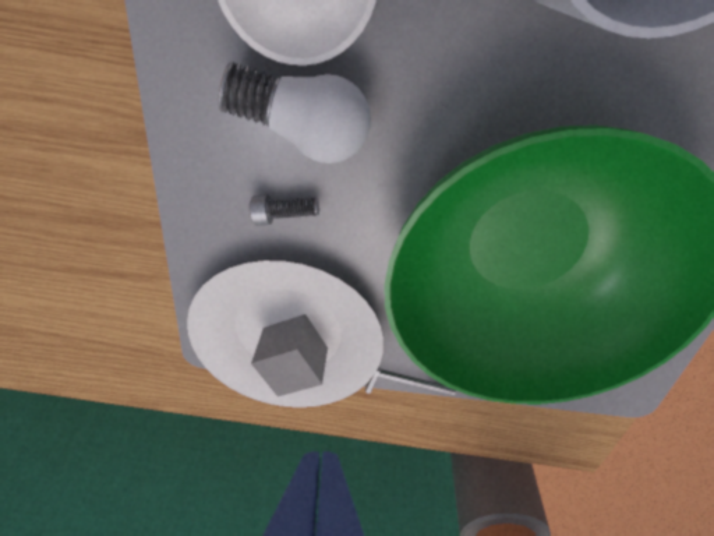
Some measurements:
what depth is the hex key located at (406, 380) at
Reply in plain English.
That's 37.1 cm.
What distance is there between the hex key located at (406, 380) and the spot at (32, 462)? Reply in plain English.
They're about 58.8 cm apart.
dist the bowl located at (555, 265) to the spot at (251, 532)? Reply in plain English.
It's about 53.7 cm.
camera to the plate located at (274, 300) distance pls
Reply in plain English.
Depth: 33.5 cm.
